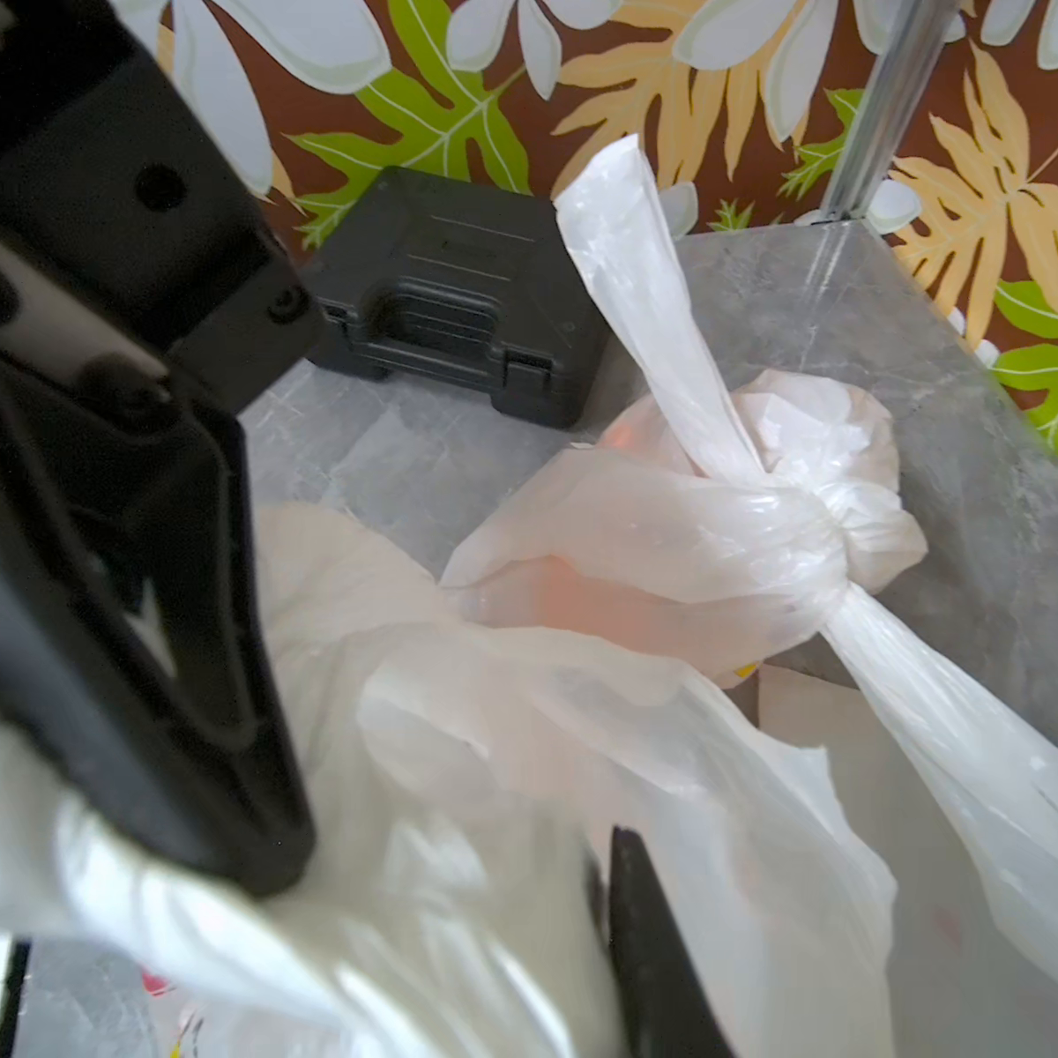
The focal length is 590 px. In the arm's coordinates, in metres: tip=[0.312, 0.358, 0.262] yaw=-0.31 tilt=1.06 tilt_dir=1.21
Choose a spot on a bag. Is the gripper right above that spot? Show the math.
Bag: at (708, 538)
Where the gripper would land: (593, 866)
Gap right in the picture ≈ 0.054 m
Gap up in the picture ≈ 0.121 m
Picture right, in the arm's axes = (cos(yaw), sin(yaw)) = (cos(-0.31), sin(-0.31)) = (0.952, -0.305)
Picture up, in the arm's axes = (-sin(yaw), cos(yaw)) = (0.305, 0.952)
Move = gap right * picture right + gap up * picture up = 0.054 * (0.952, -0.305) + 0.121 * (0.305, 0.952) = (0.088, 0.099) m
Target = tip + move = (0.312, 0.358) + (0.088, 0.099) = (0.400, 0.457) m
Distance to move = sqrt(0.088^2 + 0.099^2) = 0.132 m
Lined up (within 0.02 m)? 0.132 >= 0.02, so no
